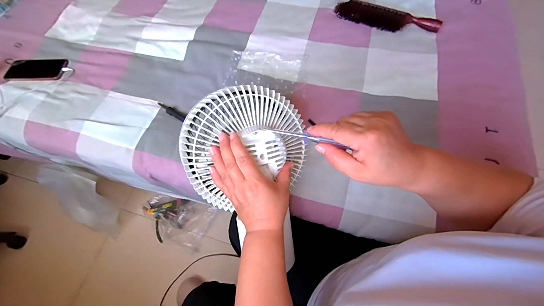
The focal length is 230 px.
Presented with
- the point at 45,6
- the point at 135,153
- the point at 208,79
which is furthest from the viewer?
the point at 45,6

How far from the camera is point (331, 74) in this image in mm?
602

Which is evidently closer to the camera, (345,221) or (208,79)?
(345,221)

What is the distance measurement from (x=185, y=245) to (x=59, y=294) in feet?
1.794

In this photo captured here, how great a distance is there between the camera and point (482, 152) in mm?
480

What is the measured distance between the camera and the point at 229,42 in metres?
0.663

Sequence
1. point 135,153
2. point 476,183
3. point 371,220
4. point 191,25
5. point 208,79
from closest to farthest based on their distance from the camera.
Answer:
point 476,183
point 371,220
point 135,153
point 208,79
point 191,25

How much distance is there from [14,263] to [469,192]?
54.70 inches

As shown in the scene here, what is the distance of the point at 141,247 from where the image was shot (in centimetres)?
83.0

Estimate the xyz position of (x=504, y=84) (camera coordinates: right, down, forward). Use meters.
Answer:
(0.548, -0.162, 0.547)

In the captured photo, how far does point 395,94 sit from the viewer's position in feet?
1.830

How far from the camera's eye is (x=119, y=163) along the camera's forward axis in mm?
562

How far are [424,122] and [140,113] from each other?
67.9 cm

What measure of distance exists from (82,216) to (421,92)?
1111 millimetres

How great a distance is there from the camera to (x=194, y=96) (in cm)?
60.3

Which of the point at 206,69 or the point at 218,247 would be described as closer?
the point at 206,69

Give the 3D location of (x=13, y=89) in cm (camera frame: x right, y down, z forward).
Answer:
(-71.9, -17.6, 64.7)

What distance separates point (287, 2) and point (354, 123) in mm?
649

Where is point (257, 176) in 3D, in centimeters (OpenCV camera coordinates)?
(-2.0, 3.3, 32.5)

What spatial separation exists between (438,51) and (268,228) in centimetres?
64.5

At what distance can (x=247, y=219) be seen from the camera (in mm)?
332

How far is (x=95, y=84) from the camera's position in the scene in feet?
2.138

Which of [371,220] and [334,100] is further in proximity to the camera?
[334,100]
